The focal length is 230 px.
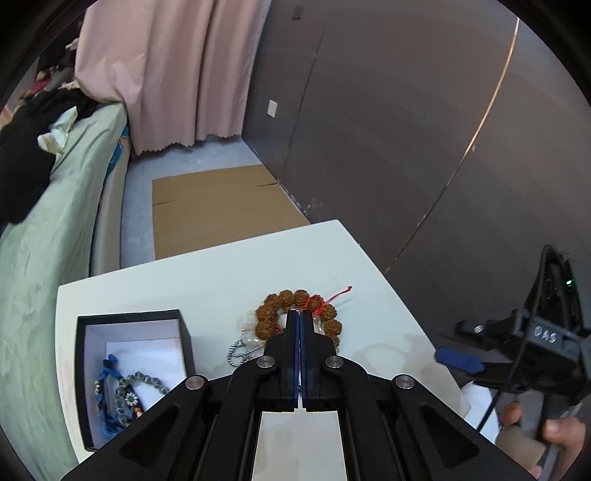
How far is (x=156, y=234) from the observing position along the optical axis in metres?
0.786

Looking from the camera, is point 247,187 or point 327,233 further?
point 247,187

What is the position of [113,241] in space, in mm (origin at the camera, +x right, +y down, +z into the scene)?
(-561, -50, 525)

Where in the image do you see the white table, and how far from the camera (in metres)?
(222, 265), 0.257 metres

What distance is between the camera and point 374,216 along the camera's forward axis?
699 millimetres

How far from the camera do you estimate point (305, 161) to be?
93.3cm

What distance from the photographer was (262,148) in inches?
49.08

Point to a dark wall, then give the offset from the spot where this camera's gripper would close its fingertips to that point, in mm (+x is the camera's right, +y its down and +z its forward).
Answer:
(406, 129), offset (301, -388, 373)

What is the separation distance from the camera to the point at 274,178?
1208 mm

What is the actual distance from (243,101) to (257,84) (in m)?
0.163

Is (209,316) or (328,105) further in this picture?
(328,105)

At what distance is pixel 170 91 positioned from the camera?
85.1 centimetres

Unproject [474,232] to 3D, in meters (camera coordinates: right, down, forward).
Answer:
(0.425, -0.060, 0.423)

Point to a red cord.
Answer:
[315,303]

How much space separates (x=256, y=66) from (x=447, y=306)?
1.610 meters

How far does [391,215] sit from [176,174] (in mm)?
1095

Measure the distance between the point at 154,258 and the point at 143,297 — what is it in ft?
2.065

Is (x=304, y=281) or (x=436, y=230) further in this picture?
(x=436, y=230)

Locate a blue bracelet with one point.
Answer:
(107,400)

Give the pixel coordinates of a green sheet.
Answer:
[56, 240]

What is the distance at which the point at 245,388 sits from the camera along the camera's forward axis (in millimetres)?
61

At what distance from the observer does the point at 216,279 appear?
0.798 ft

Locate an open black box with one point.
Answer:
(184,333)
